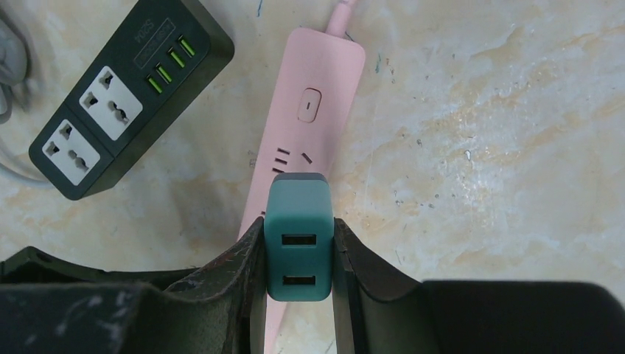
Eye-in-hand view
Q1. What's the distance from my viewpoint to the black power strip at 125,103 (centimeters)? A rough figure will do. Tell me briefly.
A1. Close to 20 cm.

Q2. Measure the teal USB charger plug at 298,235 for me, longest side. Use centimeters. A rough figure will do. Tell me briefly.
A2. About 5 cm, I think.

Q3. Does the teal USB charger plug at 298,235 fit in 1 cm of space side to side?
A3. no

